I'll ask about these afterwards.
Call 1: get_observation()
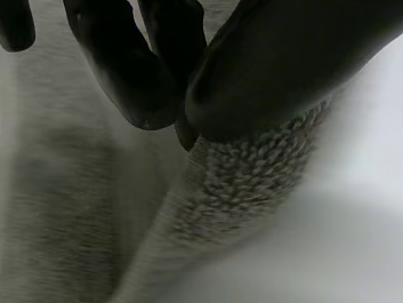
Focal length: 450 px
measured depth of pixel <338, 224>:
138 millimetres
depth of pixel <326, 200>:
143 millimetres
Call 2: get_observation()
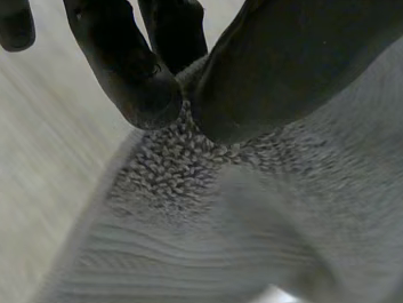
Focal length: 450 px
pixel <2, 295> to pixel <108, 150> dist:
248 millimetres
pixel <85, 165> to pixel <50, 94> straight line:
115 millimetres
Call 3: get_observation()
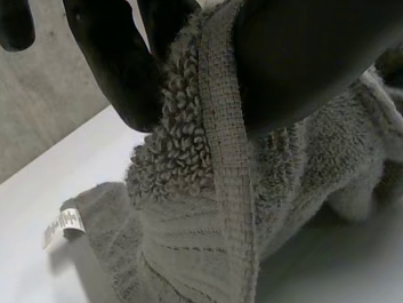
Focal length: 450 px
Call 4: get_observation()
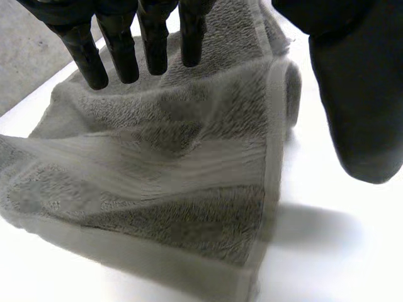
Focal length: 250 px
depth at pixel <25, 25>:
622 millimetres
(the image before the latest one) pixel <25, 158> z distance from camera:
704 millimetres
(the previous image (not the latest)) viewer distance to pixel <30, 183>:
619 millimetres
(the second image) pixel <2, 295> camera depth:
538 millimetres
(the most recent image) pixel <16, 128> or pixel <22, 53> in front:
pixel <16, 128>
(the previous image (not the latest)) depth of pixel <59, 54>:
726 millimetres
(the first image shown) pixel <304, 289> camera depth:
130 millimetres
